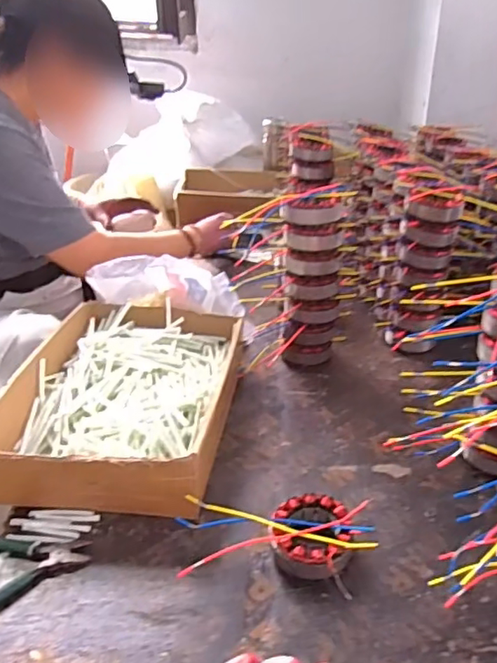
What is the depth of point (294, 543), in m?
0.55
